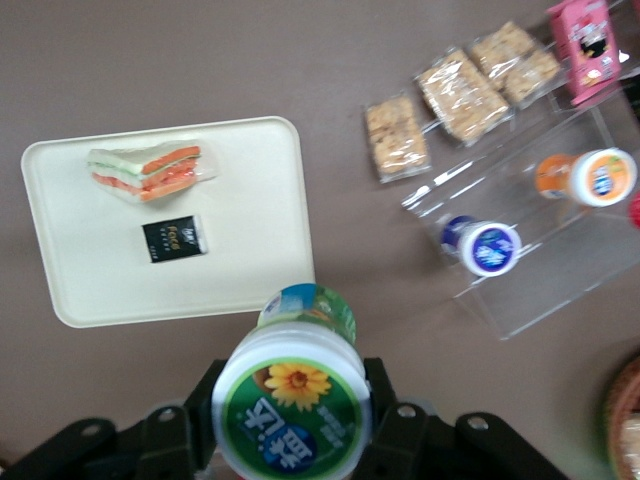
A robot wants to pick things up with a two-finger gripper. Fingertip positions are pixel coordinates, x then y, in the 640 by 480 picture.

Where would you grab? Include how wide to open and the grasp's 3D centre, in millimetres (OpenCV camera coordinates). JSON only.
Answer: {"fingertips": [[463, 277], [495, 212]], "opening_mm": 76, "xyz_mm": [164, 5, 407]}

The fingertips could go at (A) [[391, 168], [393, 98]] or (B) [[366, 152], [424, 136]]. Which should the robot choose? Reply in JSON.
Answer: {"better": "B", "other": "finger_hits_object"}

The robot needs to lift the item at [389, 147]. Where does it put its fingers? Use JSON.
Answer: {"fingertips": [[362, 145], [425, 129]]}

